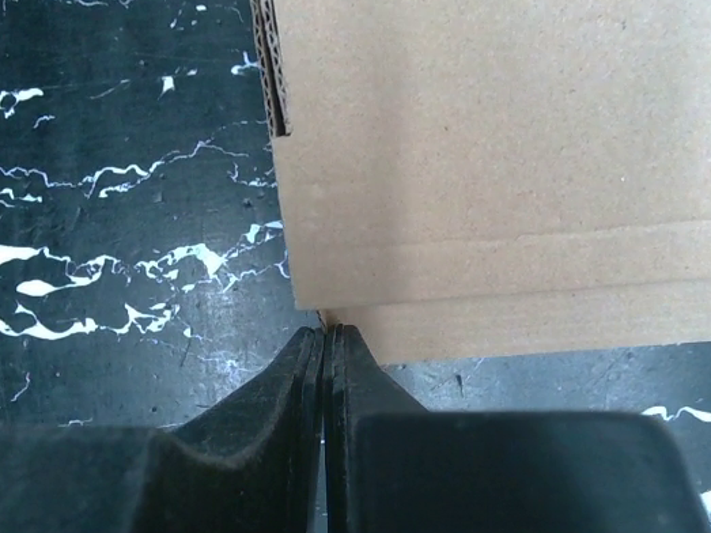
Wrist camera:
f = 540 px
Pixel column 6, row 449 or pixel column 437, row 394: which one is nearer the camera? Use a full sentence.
Of pixel column 437, row 394 and pixel column 6, row 449, the one nearer the lens is pixel column 6, row 449.

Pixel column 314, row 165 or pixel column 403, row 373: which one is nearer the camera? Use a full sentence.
Of pixel column 403, row 373 and pixel column 314, row 165, the one nearer the lens is pixel column 314, row 165.

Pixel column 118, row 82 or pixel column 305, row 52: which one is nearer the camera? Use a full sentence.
Of pixel column 305, row 52 and pixel column 118, row 82, the one nearer the lens is pixel column 305, row 52.

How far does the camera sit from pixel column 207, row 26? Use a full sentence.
The z-distance from the camera to pixel column 207, row 26 is 8.7 inches.

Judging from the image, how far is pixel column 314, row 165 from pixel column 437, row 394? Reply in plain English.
Straight-line distance, pixel column 314, row 165 to pixel column 437, row 394: 5.1 inches.

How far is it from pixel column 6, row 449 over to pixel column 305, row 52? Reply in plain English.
Straight-line distance, pixel column 6, row 449 to pixel column 305, row 52: 4.1 inches.

